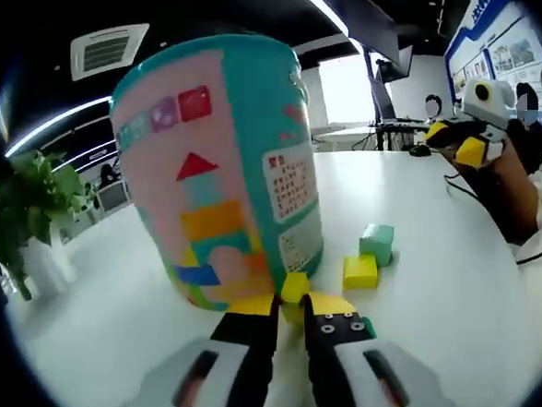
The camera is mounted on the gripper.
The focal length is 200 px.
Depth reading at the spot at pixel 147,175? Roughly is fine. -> Close to 0.11m.
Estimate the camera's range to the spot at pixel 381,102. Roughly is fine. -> It's roughly 0.77m from the lens.
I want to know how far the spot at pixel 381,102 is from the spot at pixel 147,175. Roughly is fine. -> Roughly 1.04m in a straight line.
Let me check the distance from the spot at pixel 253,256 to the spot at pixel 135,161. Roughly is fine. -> That's roughly 0.11m.
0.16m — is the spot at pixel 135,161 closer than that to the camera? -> yes
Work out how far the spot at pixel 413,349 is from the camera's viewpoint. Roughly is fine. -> Close to 0.07m.
